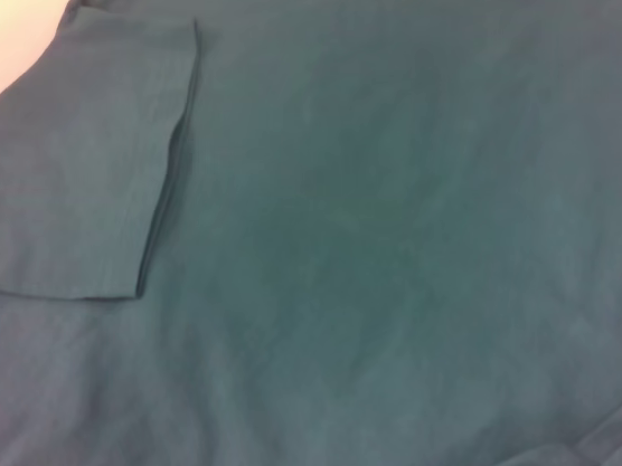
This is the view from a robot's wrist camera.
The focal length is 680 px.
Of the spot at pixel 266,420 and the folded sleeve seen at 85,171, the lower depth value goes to the spot at pixel 266,420.
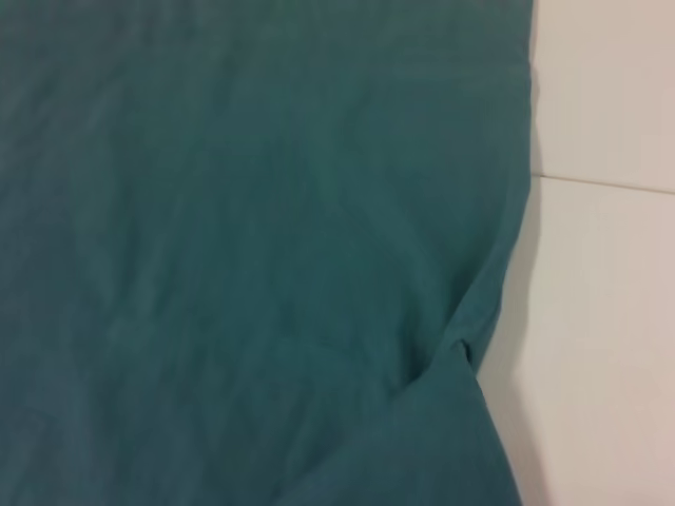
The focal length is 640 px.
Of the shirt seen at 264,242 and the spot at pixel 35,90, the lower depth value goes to the shirt seen at 264,242.
